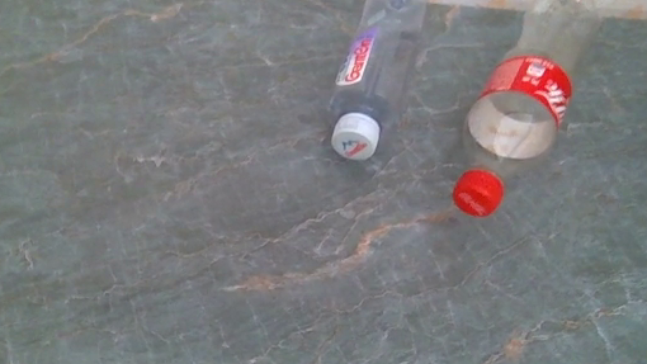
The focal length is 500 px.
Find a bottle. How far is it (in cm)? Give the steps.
Pixel: (379, 62)
Edges: (347, 54), (409, 74)
Span in pixels = sqrt((409 - 347)**2 + (74 - 54)**2) = 65 px
Physical span ~ 4.9 cm
Distance = focal length * physical span / span in pixels = 500 * 4.9 / 65 = 37.7 cm
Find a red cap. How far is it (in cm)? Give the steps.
Pixel: (478, 192)
Edges: (478, 170), (478, 216)
Span in pixels = 216 - 170 = 46 px
Physical span ~ 3.1 cm
Distance = focal length * physical span / span in pixels = 500 * 3.1 / 46 = 33.7 cm
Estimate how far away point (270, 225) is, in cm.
34.7
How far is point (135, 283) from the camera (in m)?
0.319
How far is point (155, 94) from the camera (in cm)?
40.6
